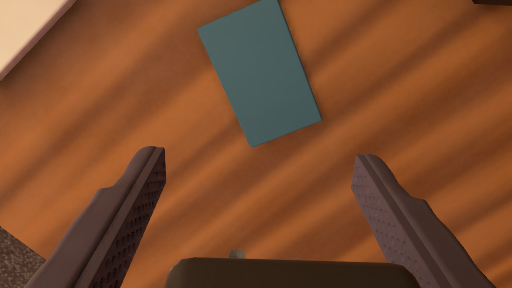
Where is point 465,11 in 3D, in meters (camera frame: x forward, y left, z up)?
(0.248, -0.134, 0.085)

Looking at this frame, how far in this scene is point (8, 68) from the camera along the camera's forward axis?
251 millimetres

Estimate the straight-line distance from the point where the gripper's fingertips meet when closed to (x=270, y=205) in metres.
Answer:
0.136

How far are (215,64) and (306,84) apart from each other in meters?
0.062

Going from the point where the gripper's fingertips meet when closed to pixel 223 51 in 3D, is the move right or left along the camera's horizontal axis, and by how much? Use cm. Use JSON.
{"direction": "left", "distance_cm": 2.3}

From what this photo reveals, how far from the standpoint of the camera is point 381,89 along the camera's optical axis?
0.873 ft

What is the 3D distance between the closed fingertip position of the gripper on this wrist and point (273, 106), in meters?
0.105

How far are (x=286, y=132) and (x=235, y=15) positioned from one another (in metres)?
0.086

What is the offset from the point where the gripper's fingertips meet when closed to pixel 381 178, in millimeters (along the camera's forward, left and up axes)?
(-24, -45, -2)

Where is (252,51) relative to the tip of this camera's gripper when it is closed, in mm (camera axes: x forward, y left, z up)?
(85, 4, 71)

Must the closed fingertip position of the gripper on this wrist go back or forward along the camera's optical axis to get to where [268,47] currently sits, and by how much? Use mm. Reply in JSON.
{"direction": "forward", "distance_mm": 84}

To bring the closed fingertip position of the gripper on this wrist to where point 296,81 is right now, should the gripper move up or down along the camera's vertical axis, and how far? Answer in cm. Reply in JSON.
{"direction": "up", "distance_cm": 5.2}

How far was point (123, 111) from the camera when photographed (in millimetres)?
270

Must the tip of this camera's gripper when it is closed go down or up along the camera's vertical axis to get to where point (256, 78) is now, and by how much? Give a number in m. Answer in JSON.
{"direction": "up", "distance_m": 0.054}

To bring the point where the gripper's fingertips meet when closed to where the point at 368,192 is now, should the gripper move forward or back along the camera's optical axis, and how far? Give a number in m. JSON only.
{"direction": "back", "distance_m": 0.021}

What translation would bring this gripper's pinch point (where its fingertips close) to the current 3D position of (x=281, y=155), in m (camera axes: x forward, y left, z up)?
(0.115, -0.017, 0.002)

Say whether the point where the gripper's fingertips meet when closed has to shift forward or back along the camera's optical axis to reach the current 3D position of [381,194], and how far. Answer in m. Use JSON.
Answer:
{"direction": "back", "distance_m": 0.034}

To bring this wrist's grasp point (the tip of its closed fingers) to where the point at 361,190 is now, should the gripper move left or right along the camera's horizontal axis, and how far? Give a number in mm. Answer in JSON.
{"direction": "right", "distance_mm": 40}

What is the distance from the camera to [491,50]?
0.843 feet

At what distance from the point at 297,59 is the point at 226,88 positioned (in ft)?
0.167
